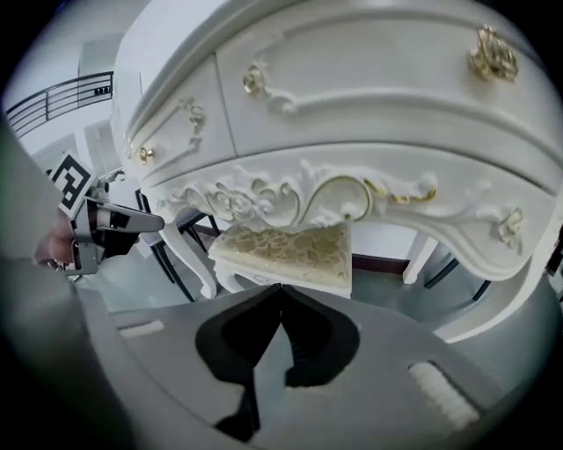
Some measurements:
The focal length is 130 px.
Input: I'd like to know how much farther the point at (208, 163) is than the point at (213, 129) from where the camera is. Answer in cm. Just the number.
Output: 2.3
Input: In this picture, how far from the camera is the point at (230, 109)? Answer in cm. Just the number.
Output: 9.3
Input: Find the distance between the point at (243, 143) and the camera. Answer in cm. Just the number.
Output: 10.7
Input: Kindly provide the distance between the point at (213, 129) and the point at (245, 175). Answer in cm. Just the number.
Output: 6.1
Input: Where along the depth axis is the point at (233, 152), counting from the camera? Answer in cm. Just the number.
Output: 11.5
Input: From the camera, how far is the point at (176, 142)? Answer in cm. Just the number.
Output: 13.5
